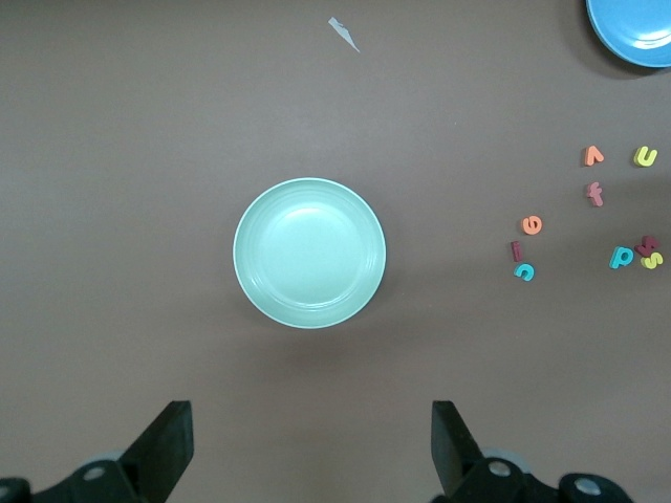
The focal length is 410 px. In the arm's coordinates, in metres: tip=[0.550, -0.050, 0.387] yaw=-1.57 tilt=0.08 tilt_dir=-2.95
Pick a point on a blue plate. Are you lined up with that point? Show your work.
Blue plate: pixel (308, 245)
Spot straight below the gripper: (327, 255)
Offset right in the picture ≈ -0.024 m
Offset up in the picture ≈ 0.013 m
Picture right, in the arm's axes = (cos(yaw), sin(yaw)) = (cos(-1.57), sin(-1.57)) = (0.001, -1.000)
Picture up, in the arm's axes = (-sin(yaw), cos(yaw)) = (1.000, 0.001)
Move = offset right × picture right + offset up × picture up = -0.024 × (0.001, -1.000) + 0.013 × (1.000, 0.001) = (0.013, 0.024) m
Target = tip + move = (0.550, -0.050) + (0.013, 0.024) = (0.563, -0.026) m
Length of the move = √(0.013² + 0.024²) = 0.027 m
Lined up (within 0.02 m)? 0.027 ≥ 0.02, so no
